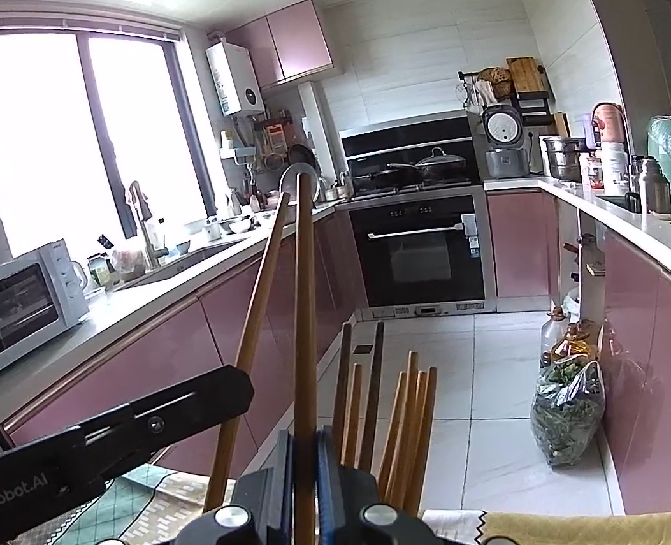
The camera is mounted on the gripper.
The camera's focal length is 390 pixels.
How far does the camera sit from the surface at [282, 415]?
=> about 156.0 centimeters
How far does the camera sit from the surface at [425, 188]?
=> about 226.1 centimeters
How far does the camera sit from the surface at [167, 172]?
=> about 211.9 centimeters
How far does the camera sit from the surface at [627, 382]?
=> about 85.6 centimeters
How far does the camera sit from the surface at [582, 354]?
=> about 110.3 centimeters
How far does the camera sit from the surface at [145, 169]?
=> about 194.3 centimeters
